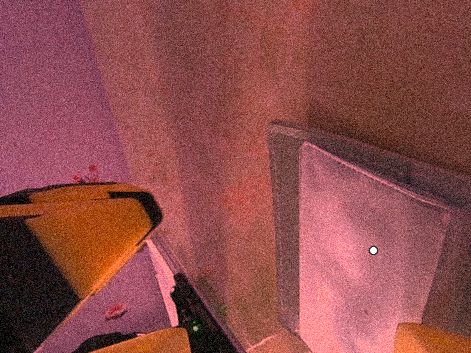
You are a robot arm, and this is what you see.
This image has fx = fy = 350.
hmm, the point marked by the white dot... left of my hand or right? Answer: Should be right.
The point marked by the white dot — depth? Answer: Depth: 9.8cm.
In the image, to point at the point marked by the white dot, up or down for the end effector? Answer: Up, in the image.
